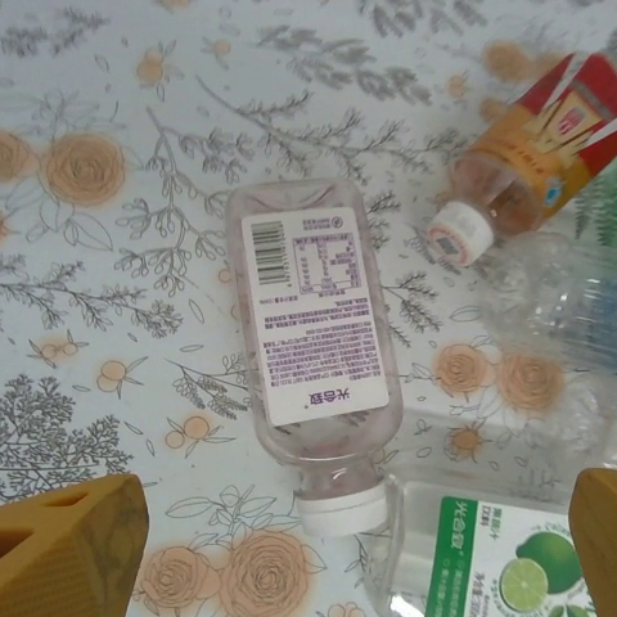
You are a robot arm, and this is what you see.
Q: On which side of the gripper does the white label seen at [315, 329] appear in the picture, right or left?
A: Left.
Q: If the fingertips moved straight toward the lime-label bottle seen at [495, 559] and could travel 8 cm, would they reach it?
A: No.
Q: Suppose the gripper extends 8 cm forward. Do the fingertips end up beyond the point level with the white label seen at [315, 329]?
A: No.
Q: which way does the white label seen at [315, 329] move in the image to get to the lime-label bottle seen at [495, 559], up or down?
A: Down.
